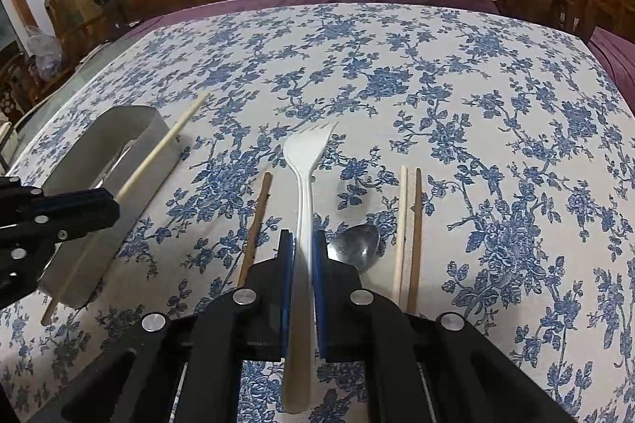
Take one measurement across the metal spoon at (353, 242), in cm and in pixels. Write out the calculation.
Physical size ≈ 2.8 cm
Opposite edges: (337, 234), (377, 253)
Size in the image = sqrt((377 - 337)^2 + (253 - 234)^2) = 44 px
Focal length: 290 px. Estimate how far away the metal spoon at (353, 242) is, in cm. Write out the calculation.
Distance = focal length * physical size / size in the image = 290 * 2.8 / 44 = 18.5 cm
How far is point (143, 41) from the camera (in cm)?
66.5
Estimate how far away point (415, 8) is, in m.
0.442
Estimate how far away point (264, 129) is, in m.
0.283
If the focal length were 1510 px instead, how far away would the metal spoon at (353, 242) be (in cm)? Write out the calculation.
Distance = focal length * physical size / size in the image = 1510 * 2.8 / 44 = 96.1 cm
